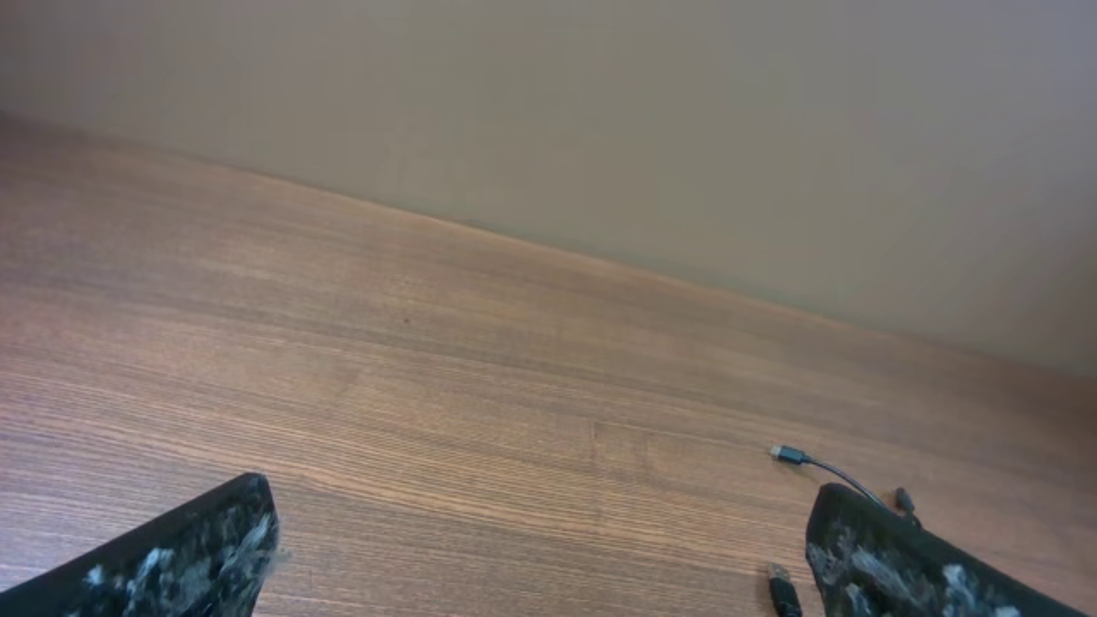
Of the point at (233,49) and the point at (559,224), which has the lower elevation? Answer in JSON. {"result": "point at (559,224)"}
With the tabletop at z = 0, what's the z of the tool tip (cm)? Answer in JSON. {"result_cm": 17}
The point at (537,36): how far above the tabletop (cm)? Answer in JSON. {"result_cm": 20}
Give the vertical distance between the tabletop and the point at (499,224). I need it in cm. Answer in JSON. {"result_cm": 0}
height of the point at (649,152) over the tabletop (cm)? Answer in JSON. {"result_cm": 12}
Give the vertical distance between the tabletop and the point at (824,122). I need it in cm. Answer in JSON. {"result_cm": 20}
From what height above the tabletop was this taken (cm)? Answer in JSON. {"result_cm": 25}
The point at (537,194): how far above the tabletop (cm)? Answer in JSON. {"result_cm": 5}
